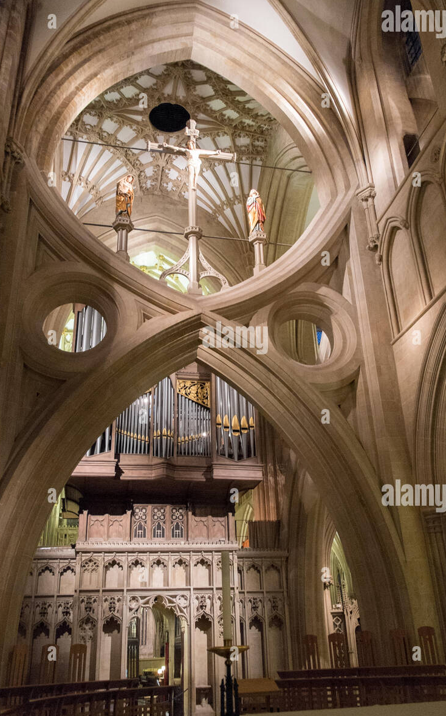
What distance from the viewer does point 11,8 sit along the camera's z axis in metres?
9.88

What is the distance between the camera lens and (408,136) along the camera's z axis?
10.9m

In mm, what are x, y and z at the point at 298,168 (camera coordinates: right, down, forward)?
(2070, -5188, 16474)

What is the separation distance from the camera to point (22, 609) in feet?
37.0

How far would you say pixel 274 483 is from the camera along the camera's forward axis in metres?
14.6

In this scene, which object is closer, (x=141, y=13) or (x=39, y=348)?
(x=39, y=348)

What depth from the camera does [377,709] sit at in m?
3.48

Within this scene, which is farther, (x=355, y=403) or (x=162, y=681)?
(x=162, y=681)

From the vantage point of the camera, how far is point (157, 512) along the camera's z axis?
1324 centimetres

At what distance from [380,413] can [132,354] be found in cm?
403

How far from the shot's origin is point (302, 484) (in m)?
13.2

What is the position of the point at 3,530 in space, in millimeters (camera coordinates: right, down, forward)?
(-2846, 2241, 7825)

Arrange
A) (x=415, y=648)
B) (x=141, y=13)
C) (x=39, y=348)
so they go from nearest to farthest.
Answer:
(x=415, y=648)
(x=39, y=348)
(x=141, y=13)

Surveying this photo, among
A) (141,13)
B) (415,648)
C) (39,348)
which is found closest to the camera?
(415,648)

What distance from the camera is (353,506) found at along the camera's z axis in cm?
895

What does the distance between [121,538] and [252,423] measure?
13.1 ft

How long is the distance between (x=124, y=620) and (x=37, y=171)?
8.45m

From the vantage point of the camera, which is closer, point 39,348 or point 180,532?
point 39,348

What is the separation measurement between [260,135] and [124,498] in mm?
10292

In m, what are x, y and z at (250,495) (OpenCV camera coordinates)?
(0.84, 4.13, 18.07)

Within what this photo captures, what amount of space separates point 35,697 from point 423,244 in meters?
7.79

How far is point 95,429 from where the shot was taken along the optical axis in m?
9.20

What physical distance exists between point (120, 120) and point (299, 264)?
8.05 m
